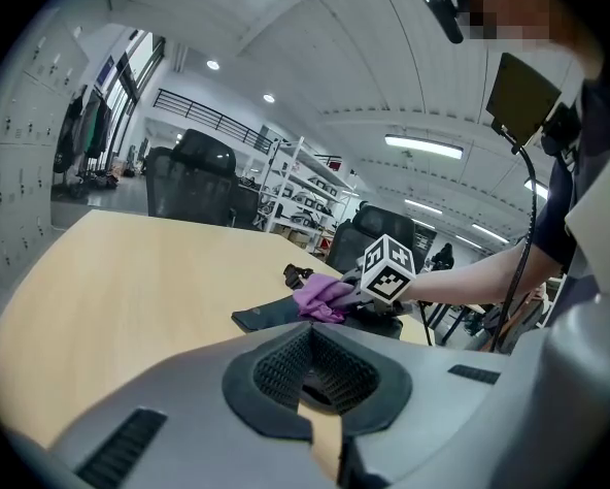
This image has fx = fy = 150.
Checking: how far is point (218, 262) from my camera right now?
44 cm
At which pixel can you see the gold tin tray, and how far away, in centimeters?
not found
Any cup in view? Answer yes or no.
no
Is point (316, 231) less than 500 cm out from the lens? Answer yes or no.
yes
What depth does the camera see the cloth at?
31 cm
